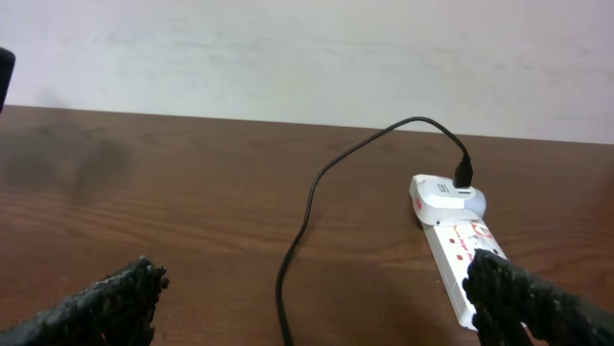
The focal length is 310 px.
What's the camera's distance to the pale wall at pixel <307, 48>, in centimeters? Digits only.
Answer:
54.8
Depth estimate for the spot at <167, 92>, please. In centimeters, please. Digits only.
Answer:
60.3
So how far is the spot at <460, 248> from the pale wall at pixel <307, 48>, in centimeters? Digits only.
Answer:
40.9
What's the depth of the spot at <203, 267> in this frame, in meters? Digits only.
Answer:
0.306
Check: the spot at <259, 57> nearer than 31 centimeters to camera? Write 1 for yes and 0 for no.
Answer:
0
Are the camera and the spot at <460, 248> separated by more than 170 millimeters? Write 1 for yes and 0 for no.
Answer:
1
